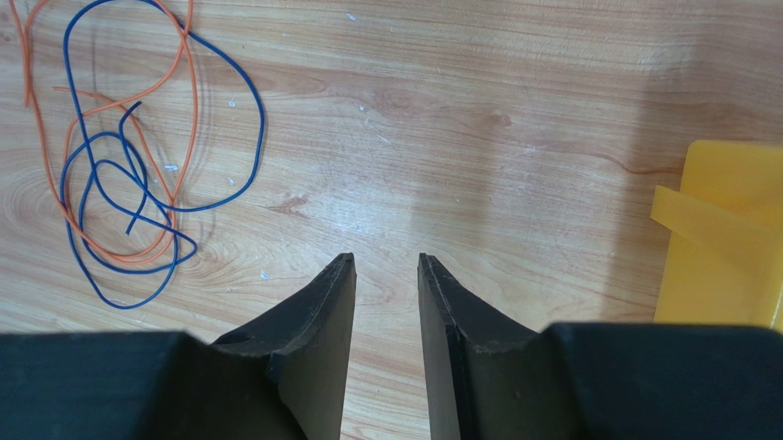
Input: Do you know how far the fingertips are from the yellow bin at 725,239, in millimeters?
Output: 107 mm
